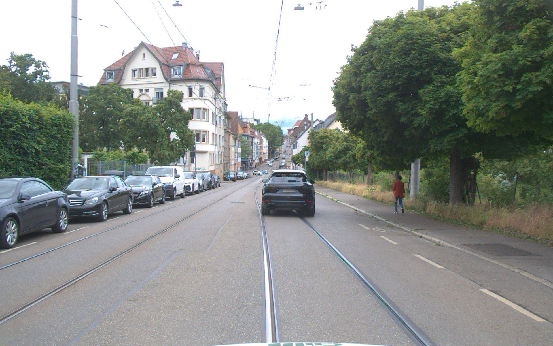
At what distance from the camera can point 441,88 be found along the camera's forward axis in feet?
44.9

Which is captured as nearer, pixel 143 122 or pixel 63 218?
pixel 63 218

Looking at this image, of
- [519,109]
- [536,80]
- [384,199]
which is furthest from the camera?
[384,199]

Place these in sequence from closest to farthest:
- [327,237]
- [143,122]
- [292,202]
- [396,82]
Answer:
[327,237]
[396,82]
[292,202]
[143,122]

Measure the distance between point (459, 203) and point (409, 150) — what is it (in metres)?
2.63

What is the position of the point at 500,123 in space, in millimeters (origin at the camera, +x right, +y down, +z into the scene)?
(4987, -1006, 10571)

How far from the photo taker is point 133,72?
75495 millimetres

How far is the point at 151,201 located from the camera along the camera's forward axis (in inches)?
835

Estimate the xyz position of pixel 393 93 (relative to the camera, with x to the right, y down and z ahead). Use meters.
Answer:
(3.53, -2.27, 14.56)

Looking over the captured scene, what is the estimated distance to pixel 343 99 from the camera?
17645 mm

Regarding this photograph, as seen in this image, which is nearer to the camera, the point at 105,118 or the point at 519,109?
the point at 519,109

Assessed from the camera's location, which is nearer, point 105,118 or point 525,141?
point 525,141

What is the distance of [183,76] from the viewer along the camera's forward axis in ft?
235

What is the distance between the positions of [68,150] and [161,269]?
52.7 feet

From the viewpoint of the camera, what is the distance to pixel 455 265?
8370 mm

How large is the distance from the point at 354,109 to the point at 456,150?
4.30 meters

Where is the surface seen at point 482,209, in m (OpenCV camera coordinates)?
(6.41, 1.19, 14.84)

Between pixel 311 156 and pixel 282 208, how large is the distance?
4129cm

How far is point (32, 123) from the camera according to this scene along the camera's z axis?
1792cm

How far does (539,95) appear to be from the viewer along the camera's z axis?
8.59 meters

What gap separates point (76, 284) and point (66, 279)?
1.01ft

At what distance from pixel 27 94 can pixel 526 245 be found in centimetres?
6167

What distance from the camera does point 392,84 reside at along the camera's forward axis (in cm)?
1461
